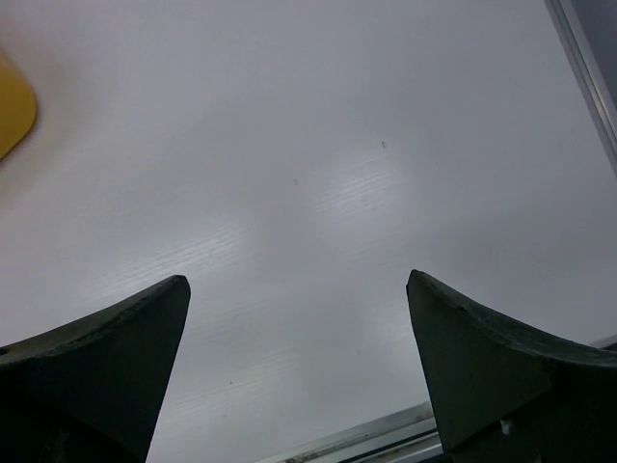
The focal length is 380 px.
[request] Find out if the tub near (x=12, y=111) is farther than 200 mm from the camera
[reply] yes
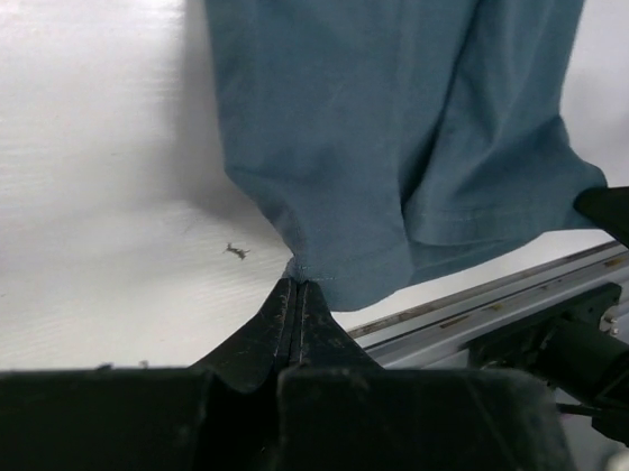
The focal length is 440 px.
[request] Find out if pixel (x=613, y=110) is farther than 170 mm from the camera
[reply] yes
